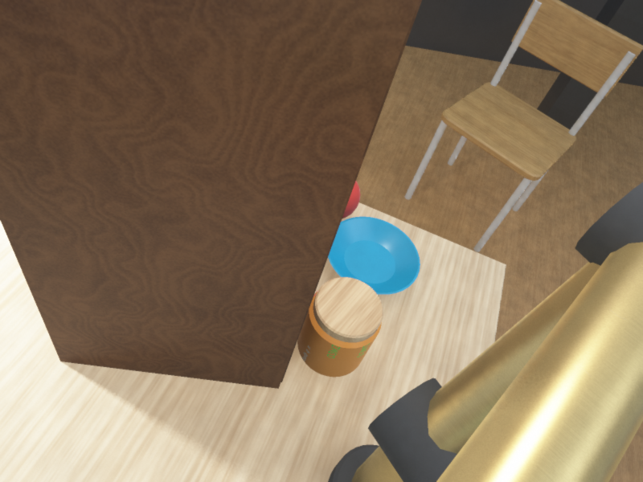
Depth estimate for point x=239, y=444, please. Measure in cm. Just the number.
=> 56.0
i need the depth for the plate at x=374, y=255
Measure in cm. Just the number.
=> 76.9
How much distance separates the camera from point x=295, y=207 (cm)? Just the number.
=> 36.2
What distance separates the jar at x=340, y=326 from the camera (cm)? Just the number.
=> 56.0
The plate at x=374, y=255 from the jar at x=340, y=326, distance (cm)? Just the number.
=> 22.9
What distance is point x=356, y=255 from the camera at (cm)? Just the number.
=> 76.1
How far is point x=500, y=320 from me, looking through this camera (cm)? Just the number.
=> 194.8
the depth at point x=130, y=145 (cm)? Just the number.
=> 32.4
